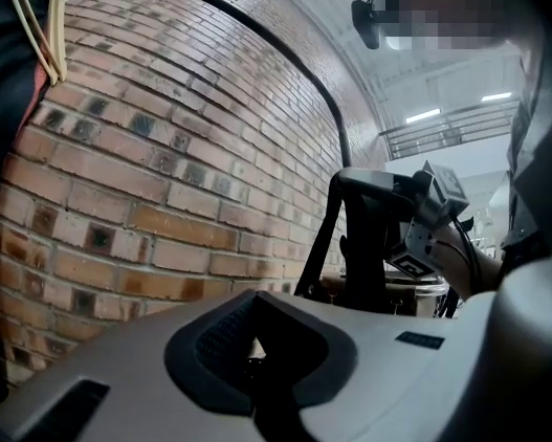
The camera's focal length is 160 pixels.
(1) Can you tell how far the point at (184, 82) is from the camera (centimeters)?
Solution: 28.8 centimeters
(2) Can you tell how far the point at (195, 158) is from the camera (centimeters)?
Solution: 31.8 centimeters
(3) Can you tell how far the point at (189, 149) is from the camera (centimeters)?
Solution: 30.7 centimeters
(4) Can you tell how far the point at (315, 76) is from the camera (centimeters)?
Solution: 32.5 centimeters
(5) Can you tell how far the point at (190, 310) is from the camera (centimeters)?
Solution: 7.5 centimeters
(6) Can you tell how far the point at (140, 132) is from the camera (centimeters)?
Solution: 22.8 centimeters
